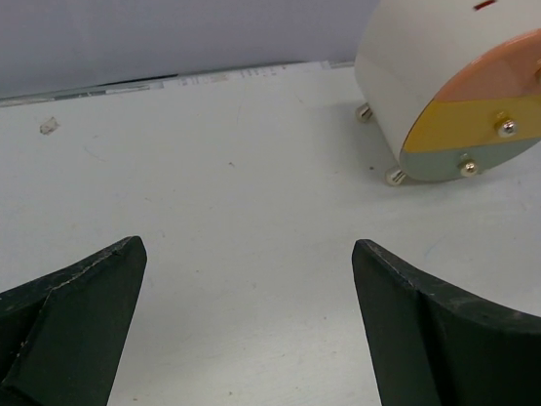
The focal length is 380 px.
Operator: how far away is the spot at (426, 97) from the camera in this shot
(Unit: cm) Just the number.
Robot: 40.6
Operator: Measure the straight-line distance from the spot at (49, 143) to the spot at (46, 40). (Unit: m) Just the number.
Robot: 0.148
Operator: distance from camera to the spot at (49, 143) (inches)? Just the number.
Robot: 20.5
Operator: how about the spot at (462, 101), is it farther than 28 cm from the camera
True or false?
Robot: True.
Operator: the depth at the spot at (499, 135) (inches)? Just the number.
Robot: 17.8
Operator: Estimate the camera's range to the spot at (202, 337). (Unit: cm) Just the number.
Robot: 41.3
